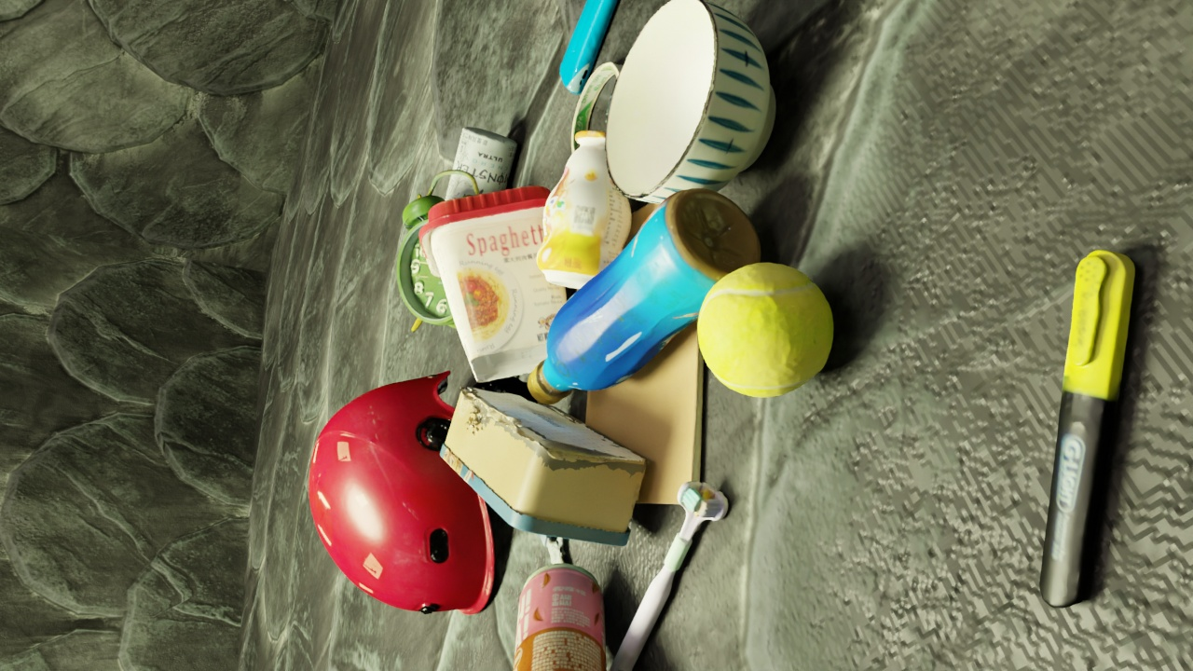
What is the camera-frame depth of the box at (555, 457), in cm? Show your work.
Edges: (446, 437), (636, 502)
Real size across the view ≈ 13.6 cm
Size in the image = √((636 - 446)² + (502 - 437)²) = 201 px
Focal length ≈ 860 px
Depth = focal length × real size / size in the image = 860 × 13.6 / 201 = 58.2 cm
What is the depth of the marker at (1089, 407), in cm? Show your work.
Edges: (1107, 251), (1066, 605)
Real size across the view ≈ 12.3 cm
Size in the image = √((1107 - 1066)² + (605 - 251)²) = 356 px
Depth = focal length × real size / size in the image = 860 × 12.3 / 356 = 29.7 cm
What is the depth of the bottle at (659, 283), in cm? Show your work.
Edges: (533, 396), (738, 206)
Real size across the view ≈ 17.5 cm
Size in the image = √((738 - 533)² + (396 - 206)²) = 280 px
Depth = focal length × real size / size in the image = 860 × 17.5 / 280 = 53.8 cm
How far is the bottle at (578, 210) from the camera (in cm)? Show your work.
Edges: (597, 131), (576, 289)
Real size across the view ≈ 11.3 cm
Size in the image = √((597 - 576)² + (289 - 131)²) = 159 px
Depth = focal length × real size / size in the image = 860 × 11.3 / 159 = 61.1 cm
